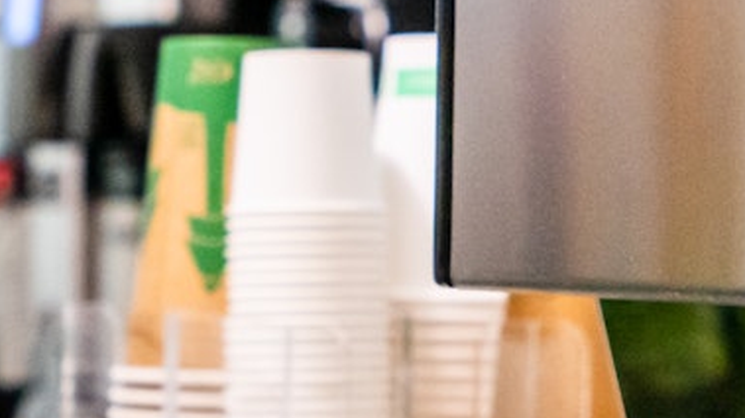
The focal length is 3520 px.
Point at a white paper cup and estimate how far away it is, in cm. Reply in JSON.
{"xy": [303, 132], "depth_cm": 134.4}
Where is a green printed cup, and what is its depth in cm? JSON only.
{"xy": [187, 185], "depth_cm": 143.1}
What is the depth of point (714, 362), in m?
1.11
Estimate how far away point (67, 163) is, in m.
2.88
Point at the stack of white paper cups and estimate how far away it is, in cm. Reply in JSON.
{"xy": [431, 352], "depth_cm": 135.1}
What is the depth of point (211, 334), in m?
1.38
